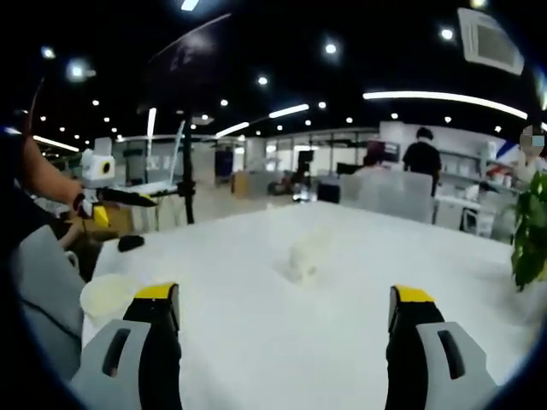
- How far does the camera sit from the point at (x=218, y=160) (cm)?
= 585.2
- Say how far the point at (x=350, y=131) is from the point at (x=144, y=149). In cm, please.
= 730.2
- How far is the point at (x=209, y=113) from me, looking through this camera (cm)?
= 458.7
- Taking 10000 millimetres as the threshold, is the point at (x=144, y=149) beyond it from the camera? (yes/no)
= no
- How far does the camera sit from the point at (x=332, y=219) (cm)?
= 79.5
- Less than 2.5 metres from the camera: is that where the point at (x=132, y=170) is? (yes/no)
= no
